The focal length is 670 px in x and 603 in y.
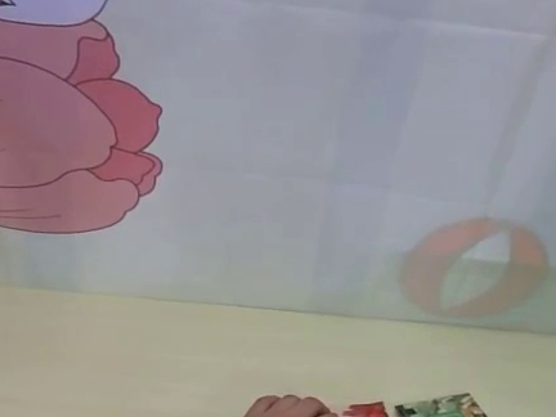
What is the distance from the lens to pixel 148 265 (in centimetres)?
66.9

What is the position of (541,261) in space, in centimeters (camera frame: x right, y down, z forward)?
(25.9, 5.7, 64.0)

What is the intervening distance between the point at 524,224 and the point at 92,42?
416 mm

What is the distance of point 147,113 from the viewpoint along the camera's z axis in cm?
57.8

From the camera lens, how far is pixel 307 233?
63.7cm

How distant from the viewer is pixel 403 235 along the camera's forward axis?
631mm

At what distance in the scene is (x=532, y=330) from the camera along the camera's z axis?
71.0 cm

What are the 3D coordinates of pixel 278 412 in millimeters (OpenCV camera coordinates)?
(0, 172, 492)

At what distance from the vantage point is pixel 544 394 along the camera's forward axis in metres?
0.618

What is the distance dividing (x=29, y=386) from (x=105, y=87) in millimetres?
283

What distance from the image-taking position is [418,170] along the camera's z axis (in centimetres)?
59.5

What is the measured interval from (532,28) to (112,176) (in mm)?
374

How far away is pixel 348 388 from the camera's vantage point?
59.3 centimetres

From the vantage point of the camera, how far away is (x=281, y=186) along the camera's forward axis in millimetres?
610

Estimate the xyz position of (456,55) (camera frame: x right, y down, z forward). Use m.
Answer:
(0.141, -0.133, 0.538)
